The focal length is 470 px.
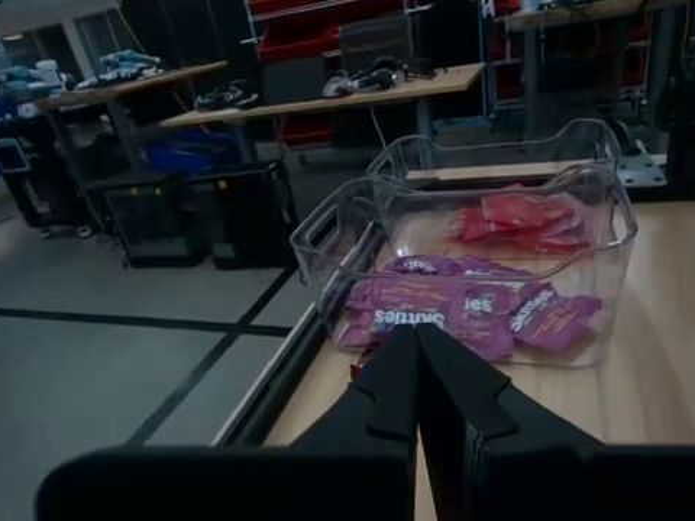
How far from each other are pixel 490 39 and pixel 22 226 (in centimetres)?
406.3

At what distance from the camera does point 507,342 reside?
36.7 cm

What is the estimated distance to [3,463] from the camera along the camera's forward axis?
1567 millimetres

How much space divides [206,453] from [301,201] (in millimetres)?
3101

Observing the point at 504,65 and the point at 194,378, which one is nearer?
the point at 194,378

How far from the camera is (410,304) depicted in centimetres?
39.3

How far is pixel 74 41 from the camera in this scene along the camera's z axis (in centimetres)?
460.9

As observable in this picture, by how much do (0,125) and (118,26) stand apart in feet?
5.990

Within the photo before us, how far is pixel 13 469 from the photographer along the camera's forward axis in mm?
1530

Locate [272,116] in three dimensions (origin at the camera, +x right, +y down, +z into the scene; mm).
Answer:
(-390, -760, 2494)

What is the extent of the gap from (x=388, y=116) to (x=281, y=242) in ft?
3.011

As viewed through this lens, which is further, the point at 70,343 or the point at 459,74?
the point at 459,74

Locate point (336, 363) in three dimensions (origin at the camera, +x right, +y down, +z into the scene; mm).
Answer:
(-9, 88, 398)

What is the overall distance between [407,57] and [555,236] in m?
2.543

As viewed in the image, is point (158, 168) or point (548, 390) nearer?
point (548, 390)

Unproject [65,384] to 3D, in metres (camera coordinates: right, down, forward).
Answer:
(-1.130, 0.498, 1.910)

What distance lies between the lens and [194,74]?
3301 mm

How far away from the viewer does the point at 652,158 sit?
606mm

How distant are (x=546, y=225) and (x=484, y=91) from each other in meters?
3.258

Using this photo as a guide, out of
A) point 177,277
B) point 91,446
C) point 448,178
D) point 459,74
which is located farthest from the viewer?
point 177,277

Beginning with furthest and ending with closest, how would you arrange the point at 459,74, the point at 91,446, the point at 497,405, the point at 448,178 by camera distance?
the point at 459,74 → the point at 91,446 → the point at 448,178 → the point at 497,405

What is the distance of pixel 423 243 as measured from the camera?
0.563m

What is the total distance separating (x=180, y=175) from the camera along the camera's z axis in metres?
2.607
